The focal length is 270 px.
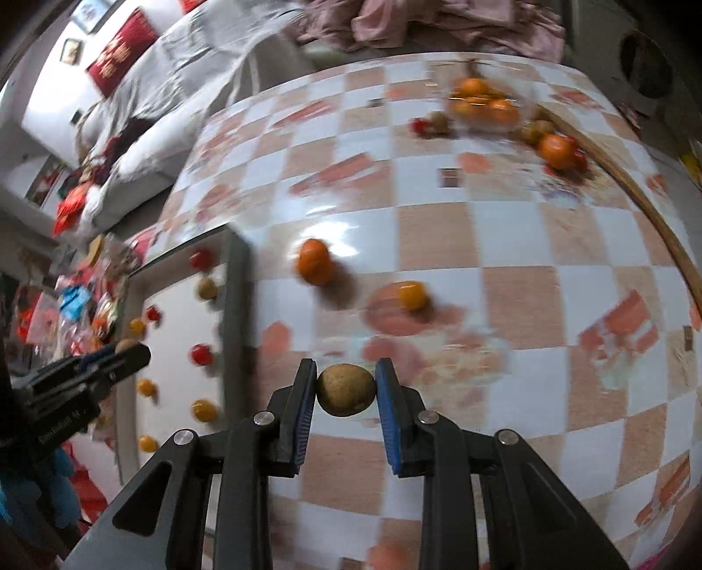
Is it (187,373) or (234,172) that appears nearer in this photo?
(187,373)

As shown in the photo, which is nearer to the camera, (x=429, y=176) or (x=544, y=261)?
(x=544, y=261)

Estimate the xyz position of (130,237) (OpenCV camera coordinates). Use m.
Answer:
(-1.570, -0.450, 1.478)

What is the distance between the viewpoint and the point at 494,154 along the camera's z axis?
212 mm

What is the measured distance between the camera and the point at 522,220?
184 mm

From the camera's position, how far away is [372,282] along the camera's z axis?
21.1 cm

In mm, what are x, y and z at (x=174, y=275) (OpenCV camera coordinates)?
(-219, -31, 298)

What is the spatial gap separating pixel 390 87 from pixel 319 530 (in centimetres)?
51.9

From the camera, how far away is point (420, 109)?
0.264 meters

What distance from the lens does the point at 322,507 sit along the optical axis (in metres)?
0.162

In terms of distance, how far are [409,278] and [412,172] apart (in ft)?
0.371

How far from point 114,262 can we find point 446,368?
903 mm

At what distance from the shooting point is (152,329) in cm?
28.2

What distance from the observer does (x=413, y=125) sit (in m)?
0.238

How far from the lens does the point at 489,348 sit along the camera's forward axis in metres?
0.166

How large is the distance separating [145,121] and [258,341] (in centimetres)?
206.0

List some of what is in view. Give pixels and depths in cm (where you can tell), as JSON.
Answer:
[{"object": "tray", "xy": [237, 281], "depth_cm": 23.1}, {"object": "checkered tablecloth", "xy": [439, 228], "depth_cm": 20.7}, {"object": "wooden hoop", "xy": [650, 211]}, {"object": "small yellow fruit", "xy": [413, 295], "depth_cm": 17.9}]

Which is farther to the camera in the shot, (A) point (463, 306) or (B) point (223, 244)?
(B) point (223, 244)
